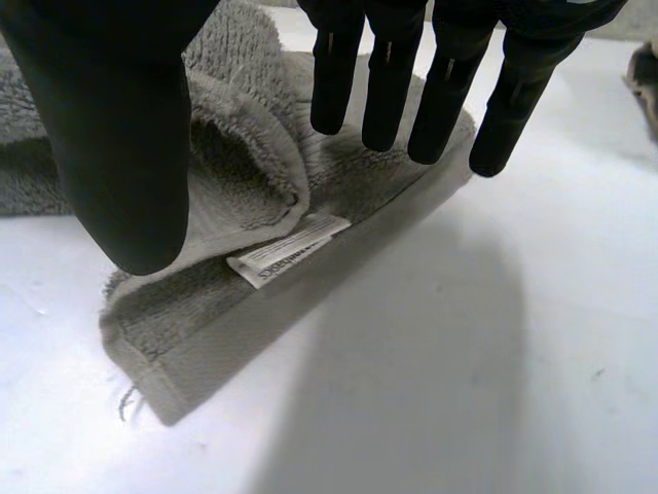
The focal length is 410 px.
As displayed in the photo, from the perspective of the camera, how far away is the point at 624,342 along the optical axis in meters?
0.154

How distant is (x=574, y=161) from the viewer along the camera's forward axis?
0.862ft

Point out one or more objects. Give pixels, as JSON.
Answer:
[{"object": "white label", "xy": [288, 249]}]

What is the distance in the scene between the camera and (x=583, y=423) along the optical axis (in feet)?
0.423

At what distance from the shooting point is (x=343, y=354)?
14.7 cm

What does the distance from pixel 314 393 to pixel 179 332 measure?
0.056 m

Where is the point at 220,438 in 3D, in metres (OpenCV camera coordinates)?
(-0.032, 0.060, 0.124)

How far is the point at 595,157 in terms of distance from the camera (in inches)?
10.52

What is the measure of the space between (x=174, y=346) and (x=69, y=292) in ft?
0.193

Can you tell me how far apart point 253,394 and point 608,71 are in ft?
1.596

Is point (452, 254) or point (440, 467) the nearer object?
point (440, 467)

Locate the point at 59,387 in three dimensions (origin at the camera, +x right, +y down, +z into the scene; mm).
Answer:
(-90, 49, 136)

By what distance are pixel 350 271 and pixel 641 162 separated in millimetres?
223

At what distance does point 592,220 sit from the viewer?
213 mm

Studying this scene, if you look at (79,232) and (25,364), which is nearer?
(25,364)

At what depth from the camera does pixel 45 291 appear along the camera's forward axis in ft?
0.549

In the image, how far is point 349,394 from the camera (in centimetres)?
13.5

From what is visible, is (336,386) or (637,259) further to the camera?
(637,259)
